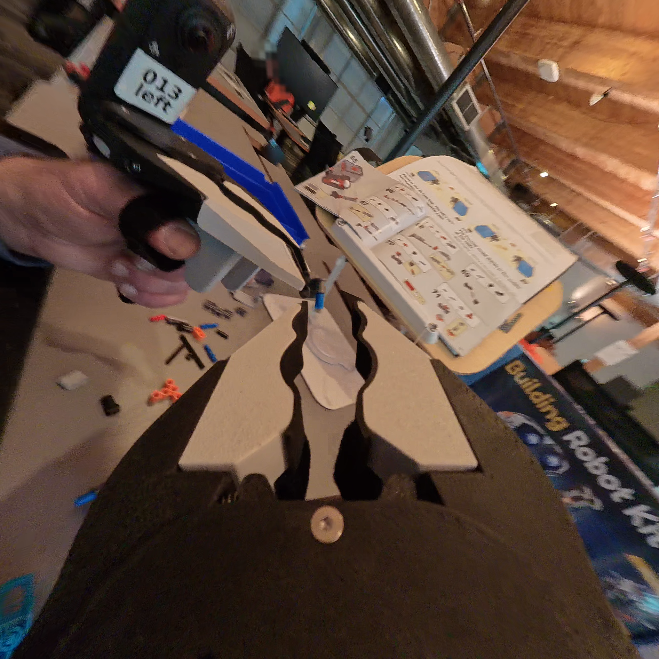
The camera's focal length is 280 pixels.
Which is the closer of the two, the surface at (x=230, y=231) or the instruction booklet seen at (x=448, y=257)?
the surface at (x=230, y=231)
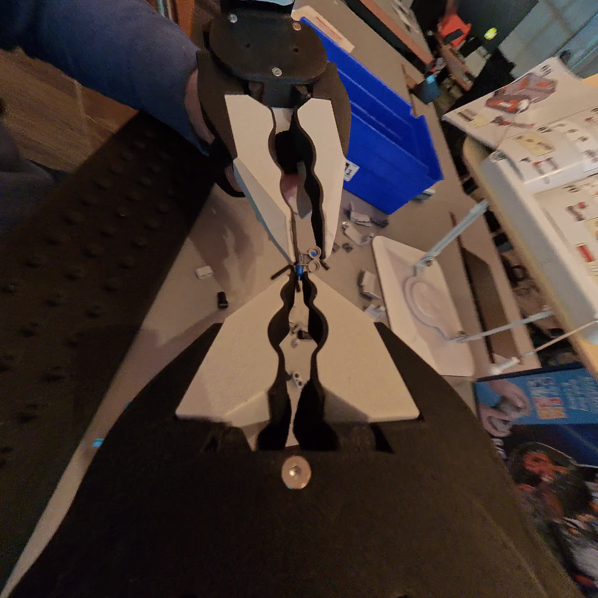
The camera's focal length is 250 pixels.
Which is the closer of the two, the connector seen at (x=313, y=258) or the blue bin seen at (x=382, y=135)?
the connector
